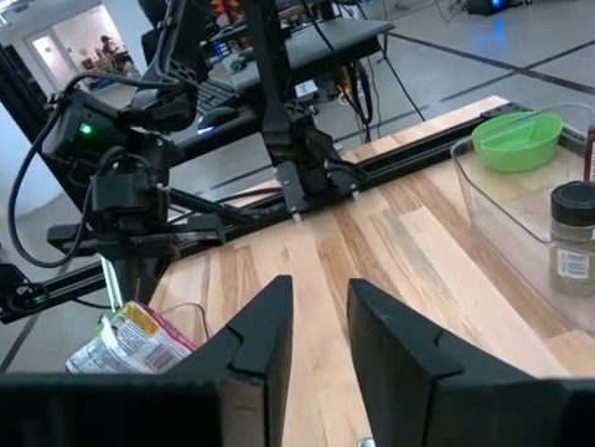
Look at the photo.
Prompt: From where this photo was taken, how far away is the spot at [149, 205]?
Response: That's 40.1 cm.

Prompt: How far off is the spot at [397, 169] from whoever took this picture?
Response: Approximately 69.9 cm.

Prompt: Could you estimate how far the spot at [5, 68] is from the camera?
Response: It's about 54.3 cm away.

